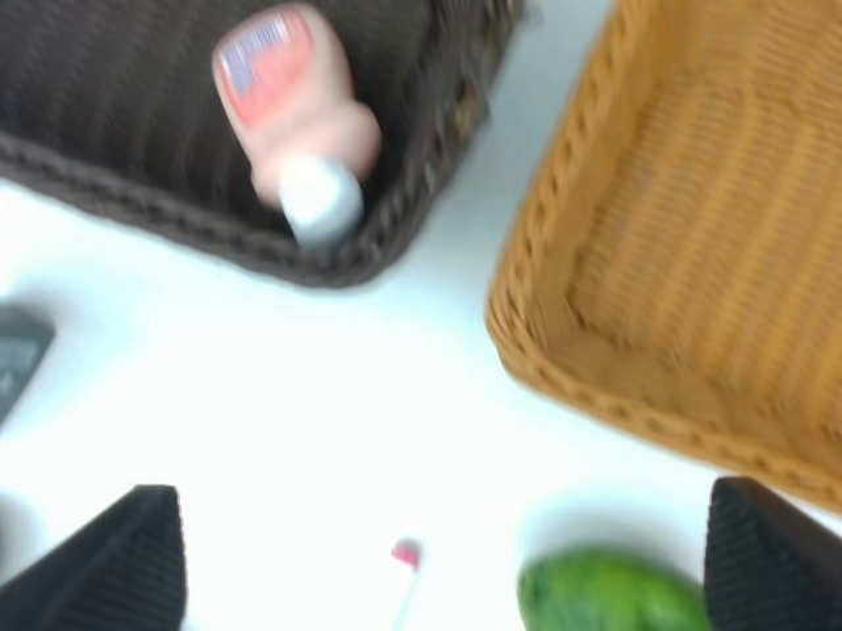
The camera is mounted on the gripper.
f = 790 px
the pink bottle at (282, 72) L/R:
left
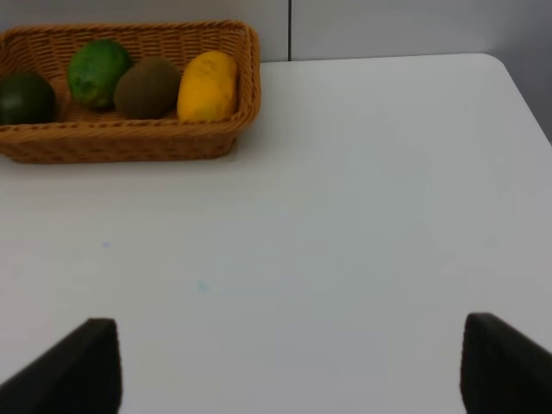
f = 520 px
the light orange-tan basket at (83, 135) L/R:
left
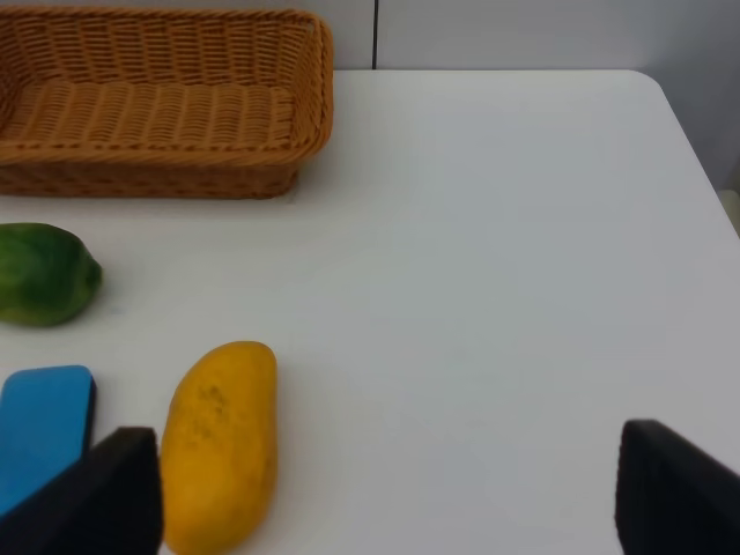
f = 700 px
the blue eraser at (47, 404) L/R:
left
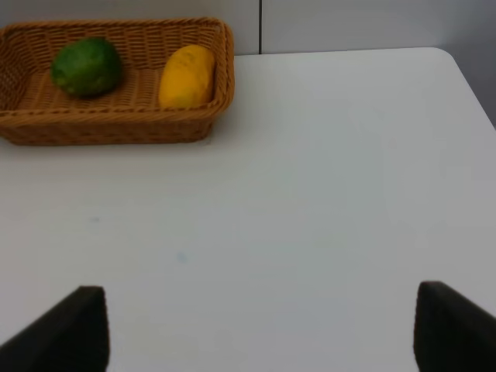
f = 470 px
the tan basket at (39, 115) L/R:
left
